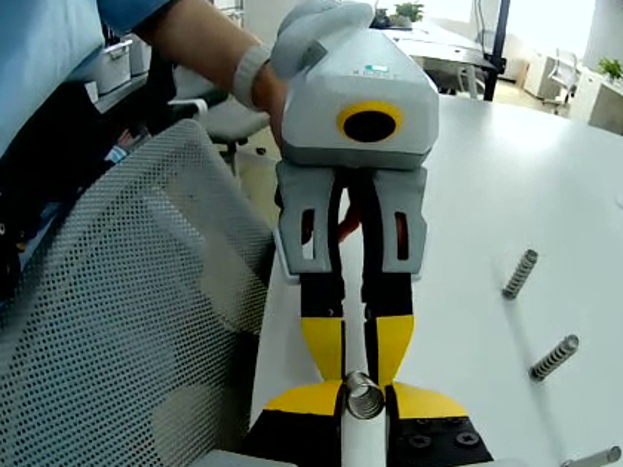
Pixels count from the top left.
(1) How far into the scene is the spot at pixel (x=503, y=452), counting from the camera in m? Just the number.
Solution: 0.155
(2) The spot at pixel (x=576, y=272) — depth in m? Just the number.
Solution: 0.269
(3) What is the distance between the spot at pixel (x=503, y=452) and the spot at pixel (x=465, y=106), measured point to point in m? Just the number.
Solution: 0.736
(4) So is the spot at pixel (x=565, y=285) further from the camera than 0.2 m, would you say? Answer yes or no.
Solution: yes
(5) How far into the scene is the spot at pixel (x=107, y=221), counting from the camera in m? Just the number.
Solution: 0.198
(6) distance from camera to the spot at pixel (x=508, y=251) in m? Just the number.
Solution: 0.302
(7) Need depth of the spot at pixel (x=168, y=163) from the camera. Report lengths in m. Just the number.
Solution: 0.249
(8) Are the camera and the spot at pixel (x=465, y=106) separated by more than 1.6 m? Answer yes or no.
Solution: no
